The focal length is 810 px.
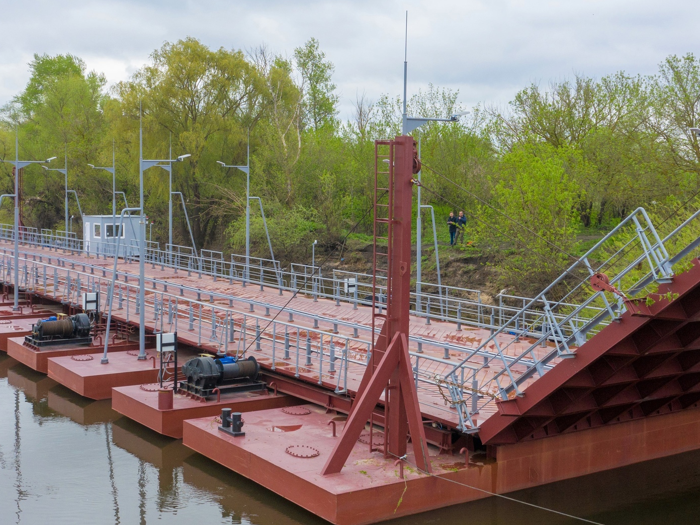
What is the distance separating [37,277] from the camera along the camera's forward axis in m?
35.7

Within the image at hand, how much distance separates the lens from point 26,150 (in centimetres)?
6860

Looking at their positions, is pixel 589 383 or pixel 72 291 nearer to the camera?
pixel 589 383

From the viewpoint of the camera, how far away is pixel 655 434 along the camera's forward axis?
1747 cm

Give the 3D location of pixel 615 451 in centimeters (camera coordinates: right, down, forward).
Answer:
(557, 396, 1683)

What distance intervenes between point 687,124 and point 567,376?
25503 millimetres

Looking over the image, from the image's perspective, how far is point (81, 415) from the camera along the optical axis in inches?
853

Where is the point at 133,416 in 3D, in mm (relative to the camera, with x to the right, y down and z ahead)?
(-5168, 3662, 19763)

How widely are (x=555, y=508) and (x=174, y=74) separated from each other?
40086 mm

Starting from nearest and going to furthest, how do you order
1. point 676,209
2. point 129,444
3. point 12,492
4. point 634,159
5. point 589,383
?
point 589,383 < point 12,492 < point 129,444 < point 676,209 < point 634,159

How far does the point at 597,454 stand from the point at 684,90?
23122 mm

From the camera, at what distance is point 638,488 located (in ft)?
53.4

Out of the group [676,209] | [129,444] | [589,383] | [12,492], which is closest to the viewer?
[589,383]

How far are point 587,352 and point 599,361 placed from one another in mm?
718

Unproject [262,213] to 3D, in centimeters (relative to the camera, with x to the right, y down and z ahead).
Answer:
(-405, -228, 3770)

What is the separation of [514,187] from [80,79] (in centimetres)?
4589

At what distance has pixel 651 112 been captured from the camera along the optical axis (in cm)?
3753

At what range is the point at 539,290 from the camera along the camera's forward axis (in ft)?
112

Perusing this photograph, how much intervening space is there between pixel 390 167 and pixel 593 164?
28070 millimetres

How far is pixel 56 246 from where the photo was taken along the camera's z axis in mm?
53885

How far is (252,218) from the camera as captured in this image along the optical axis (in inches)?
1835

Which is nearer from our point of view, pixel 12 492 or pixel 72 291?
pixel 12 492

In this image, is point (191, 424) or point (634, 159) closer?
point (191, 424)
